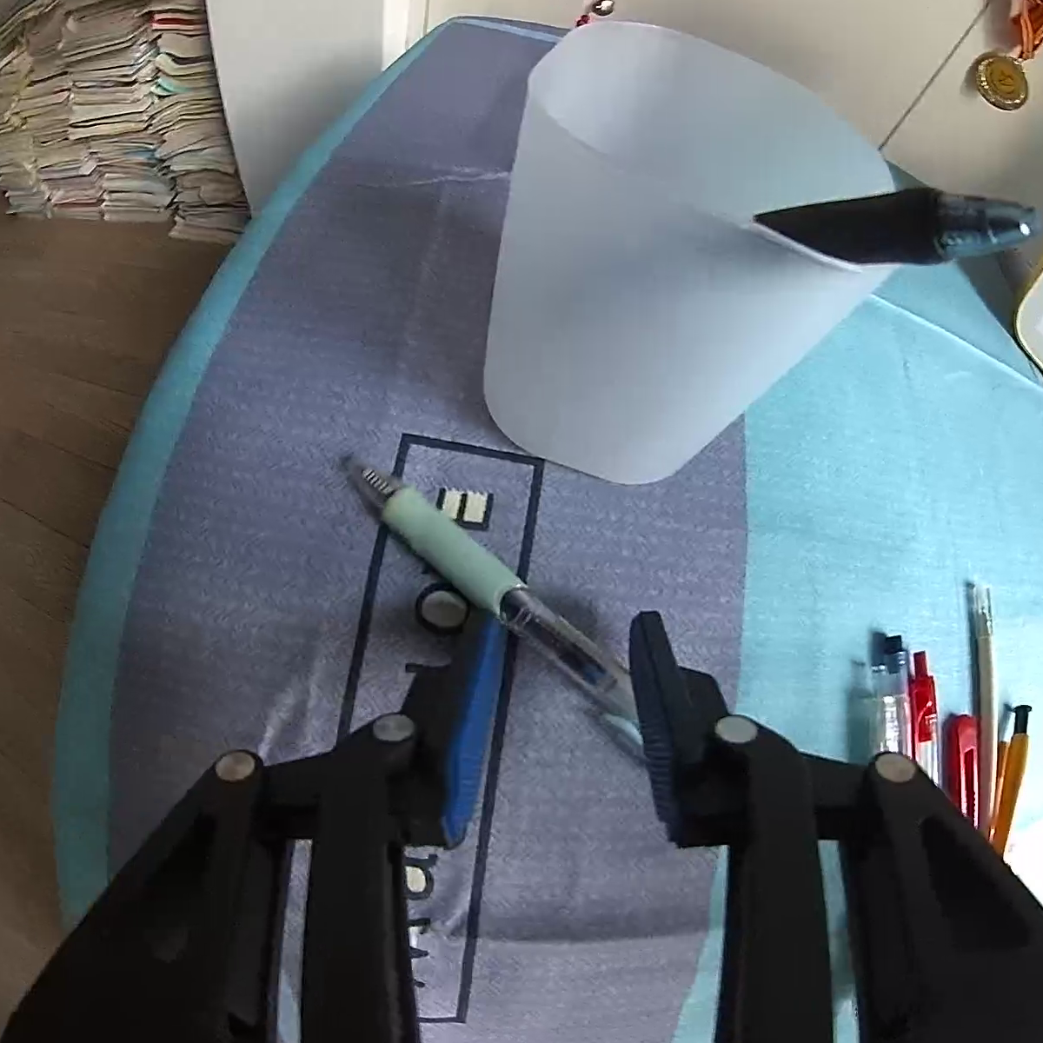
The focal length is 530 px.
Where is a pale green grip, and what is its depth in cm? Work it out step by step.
Position in the image: (480, 576)
Edge pixels: (390, 498), (502, 596)
Size in the image = sqrt((502 - 390)^2 + (596 - 498)^2) = 149 px
Real size: about 3.7 cm
Depth = focal length * real size / size in the image = 530 * 3.7 / 149 = 13.2 cm
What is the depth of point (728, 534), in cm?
14.9
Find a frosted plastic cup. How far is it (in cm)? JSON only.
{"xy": [648, 313], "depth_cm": 8.1}
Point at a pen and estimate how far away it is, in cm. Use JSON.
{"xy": [909, 227], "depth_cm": 5.4}
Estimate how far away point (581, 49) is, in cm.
7.2
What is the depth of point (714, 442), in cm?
15.9
